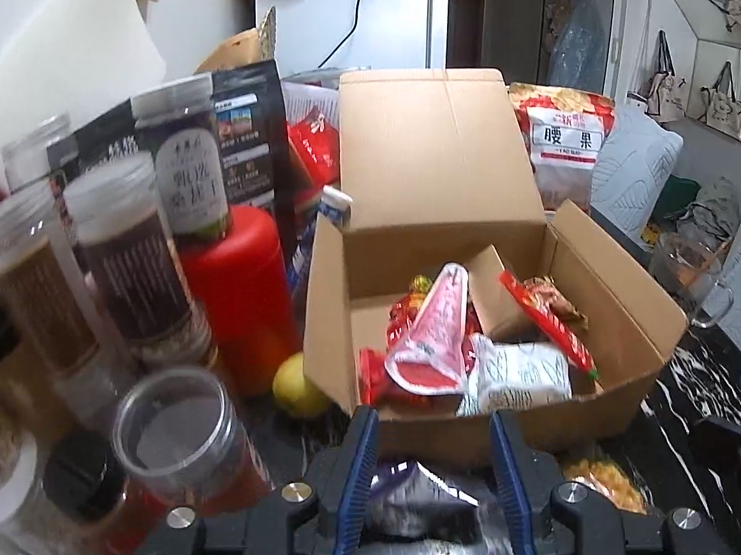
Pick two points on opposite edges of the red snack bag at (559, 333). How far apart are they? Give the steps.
True span ≈ 12.6 cm
Edge pixels: (502, 272), (598, 375)
Span in the image = √((598 − 502)² + (375 − 272)²) = 141 px
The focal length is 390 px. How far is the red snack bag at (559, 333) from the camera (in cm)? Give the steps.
Distance from the camera = focal length × true span / span in the image = 390 × 12.6 / 141 = 34.9 cm
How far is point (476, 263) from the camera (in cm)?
40.8
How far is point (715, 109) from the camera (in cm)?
169.3
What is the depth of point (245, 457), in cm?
20.9
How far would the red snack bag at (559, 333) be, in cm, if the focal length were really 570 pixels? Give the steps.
Distance from the camera = focal length × true span / span in the image = 570 × 12.6 / 141 = 50.9 cm
